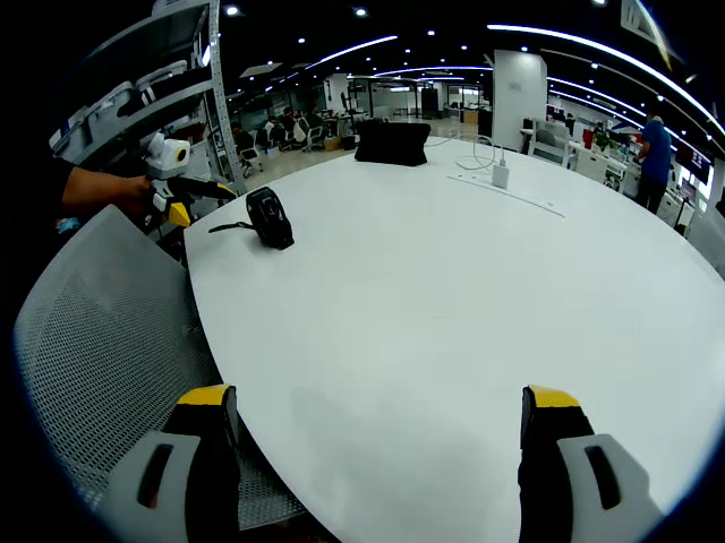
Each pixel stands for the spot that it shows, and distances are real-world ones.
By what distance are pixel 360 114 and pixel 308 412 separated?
18.229 feet

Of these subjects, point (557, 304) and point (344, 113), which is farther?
point (344, 113)

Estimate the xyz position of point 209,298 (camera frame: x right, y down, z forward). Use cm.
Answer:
(-23.3, 2.9, 28.7)

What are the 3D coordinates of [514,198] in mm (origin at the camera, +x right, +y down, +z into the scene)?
(317, -177, 444)

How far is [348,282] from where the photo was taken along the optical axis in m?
0.284

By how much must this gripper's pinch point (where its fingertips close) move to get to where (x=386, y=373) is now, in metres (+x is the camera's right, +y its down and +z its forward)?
(0.009, 0.019, 0.067)

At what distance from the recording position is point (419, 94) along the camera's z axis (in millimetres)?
4830

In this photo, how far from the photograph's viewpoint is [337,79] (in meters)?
4.539

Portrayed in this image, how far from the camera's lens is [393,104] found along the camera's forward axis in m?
4.896

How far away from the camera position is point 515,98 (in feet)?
10.694

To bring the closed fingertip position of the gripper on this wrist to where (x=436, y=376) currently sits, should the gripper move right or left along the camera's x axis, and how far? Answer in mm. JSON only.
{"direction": "right", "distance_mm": 51}

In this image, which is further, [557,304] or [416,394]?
[557,304]

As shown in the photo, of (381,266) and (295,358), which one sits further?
(381,266)

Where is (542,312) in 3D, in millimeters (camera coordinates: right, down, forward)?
(189, 39, 217)

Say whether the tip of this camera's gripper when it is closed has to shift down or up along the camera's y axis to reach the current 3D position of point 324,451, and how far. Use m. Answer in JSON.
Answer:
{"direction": "down", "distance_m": 0.069}

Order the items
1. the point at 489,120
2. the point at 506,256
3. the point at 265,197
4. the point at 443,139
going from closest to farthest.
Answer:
the point at 506,256 → the point at 265,197 → the point at 443,139 → the point at 489,120

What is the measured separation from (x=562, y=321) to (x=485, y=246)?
0.513 feet

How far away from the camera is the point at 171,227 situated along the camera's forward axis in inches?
31.50

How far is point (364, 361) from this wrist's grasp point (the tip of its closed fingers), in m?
0.080

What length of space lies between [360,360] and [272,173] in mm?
4203

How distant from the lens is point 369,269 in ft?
0.982

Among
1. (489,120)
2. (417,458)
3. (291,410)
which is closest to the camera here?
(417,458)

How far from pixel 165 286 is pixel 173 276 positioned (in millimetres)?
44

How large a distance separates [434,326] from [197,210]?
1.153 metres

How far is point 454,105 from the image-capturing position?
4.686m

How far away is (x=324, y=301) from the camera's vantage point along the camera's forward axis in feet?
0.866

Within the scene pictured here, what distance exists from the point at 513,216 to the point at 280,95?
663.2 centimetres
